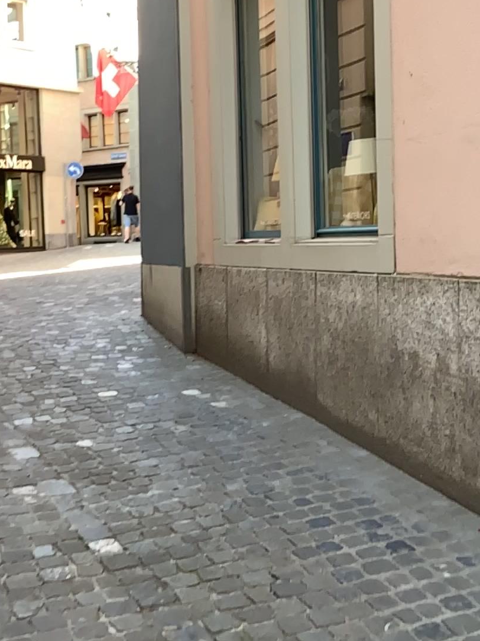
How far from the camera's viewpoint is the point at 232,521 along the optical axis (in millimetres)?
3619

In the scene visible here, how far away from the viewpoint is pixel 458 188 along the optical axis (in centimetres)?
372

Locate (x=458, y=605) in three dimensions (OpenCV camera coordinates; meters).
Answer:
(0.67, 0.87, 2.93)

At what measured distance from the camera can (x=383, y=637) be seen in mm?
2771

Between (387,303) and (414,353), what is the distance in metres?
0.30

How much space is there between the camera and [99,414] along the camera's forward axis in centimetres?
501

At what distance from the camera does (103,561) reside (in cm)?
327

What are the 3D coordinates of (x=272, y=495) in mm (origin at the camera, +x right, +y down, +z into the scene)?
(132, 705, 3883)

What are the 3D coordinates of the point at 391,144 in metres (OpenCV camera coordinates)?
(0.67, -0.78, 4.14)

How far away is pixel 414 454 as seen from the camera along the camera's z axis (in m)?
4.07

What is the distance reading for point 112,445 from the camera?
450 centimetres

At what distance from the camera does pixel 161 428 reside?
15.8ft

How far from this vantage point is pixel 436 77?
3.80 meters
